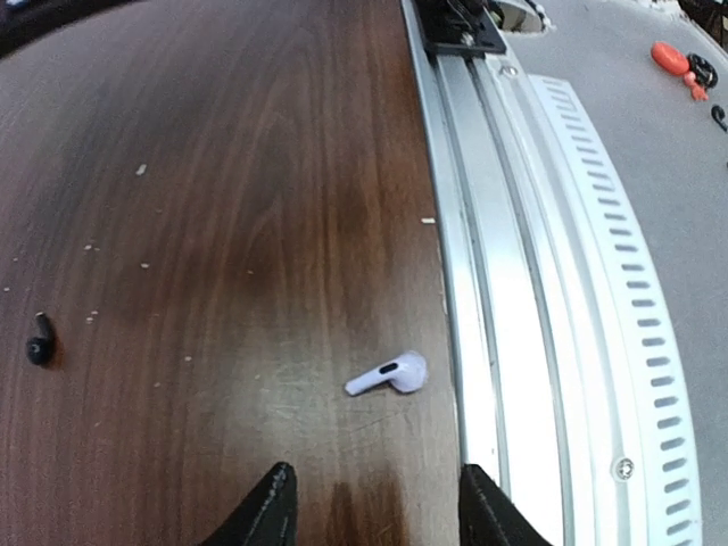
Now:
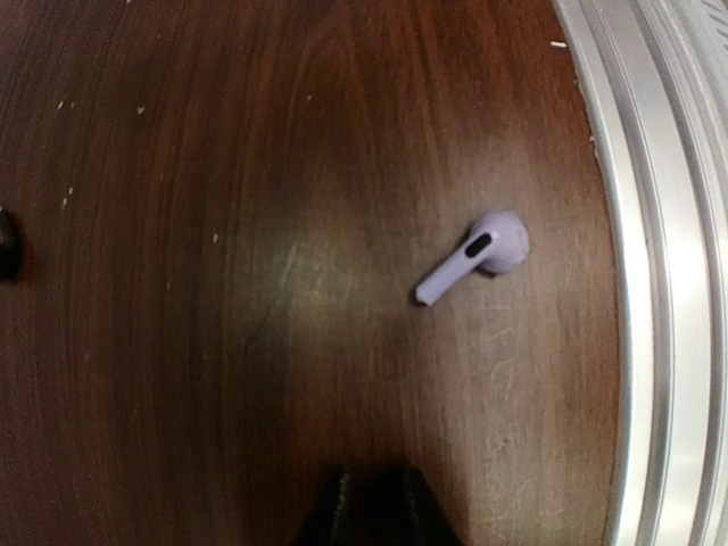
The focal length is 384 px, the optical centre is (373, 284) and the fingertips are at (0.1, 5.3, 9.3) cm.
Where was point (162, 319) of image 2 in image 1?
[150, 404]
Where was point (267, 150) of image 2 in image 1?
[223, 306]
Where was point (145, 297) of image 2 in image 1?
[140, 390]
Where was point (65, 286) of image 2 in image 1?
[85, 375]
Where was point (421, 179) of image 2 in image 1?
[315, 329]
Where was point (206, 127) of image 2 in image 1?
[186, 286]
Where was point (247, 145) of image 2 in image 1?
[211, 301]
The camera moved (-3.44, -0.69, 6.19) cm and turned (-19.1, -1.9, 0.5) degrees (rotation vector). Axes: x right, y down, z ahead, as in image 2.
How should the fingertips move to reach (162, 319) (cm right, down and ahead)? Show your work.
Match in image 1: (150, 404)
Lens distortion: too large to triangulate
Depth by eye ~ 10.1 cm
Right of the camera ~ -6.2 cm
Down from the camera ~ 1.0 cm
From the fingertips = (right, down, depth) - fingertips = (-6.2, 1.0, 10.1) - (0.1, 5.3, 9.3) = (-6.3, -4.3, 0.8) cm
Between the fingers? no
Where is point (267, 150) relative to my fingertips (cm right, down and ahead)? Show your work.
Match in image 1: (223, 306)
Lens distortion: too large to triangulate
Depth by eye ~ 10.6 cm
Right of the camera ~ -3.1 cm
Down from the camera ~ -4.0 cm
From the fingertips = (right, down, depth) - fingertips = (-3.1, -4.0, 10.6) - (0.1, 5.3, 9.3) = (-3.2, -9.3, 1.3) cm
Between the fingers? no
